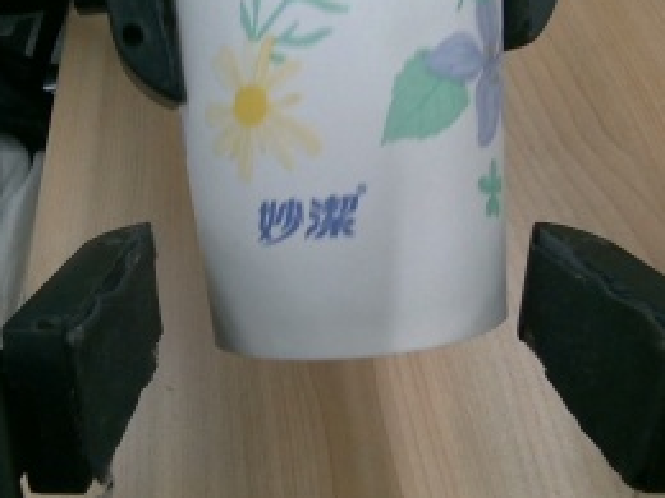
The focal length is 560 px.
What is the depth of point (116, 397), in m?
0.077
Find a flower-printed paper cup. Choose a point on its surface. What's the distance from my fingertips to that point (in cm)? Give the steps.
Where the fingertips would meet: pixel (339, 261), depth ~ 11.2 cm
Flower-printed paper cup: pixel (338, 14), depth ~ 9.1 cm
Ahead = object depth - fingertip depth = 9.1 - 11.2 = -2.1 cm
Right of the fingertips ~ -0.2 cm
Down from the fingertips ~ -4.2 cm
Straight-line distance = sqrt(ahead**2 + right**2 + down**2) = sqrt((-2.1)**2 + (-0.2)**2 + (-4.2)**2) = 4.7 cm
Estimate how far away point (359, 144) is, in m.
0.095
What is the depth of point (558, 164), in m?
0.229
